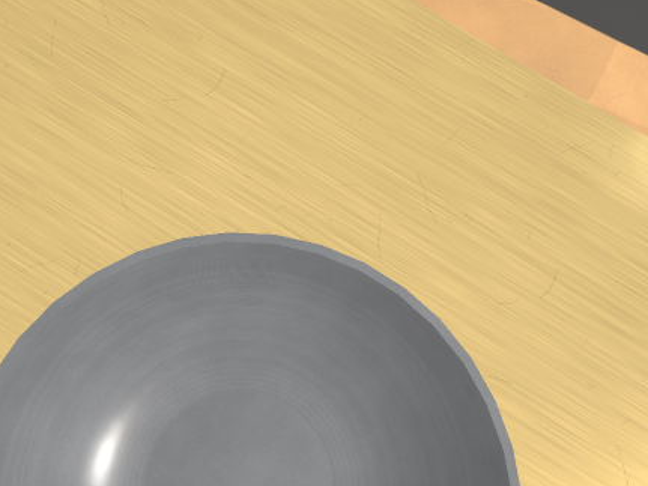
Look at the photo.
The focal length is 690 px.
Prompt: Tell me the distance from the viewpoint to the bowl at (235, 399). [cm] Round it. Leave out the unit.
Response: 26

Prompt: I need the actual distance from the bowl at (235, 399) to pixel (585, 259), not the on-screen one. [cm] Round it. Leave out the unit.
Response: 15

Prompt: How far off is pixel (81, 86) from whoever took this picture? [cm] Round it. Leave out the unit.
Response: 28

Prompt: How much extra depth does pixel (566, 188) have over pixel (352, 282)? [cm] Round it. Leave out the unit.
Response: 7

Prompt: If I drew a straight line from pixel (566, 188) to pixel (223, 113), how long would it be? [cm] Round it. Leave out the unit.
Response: 14

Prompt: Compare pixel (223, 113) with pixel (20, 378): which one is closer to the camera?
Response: pixel (20, 378)

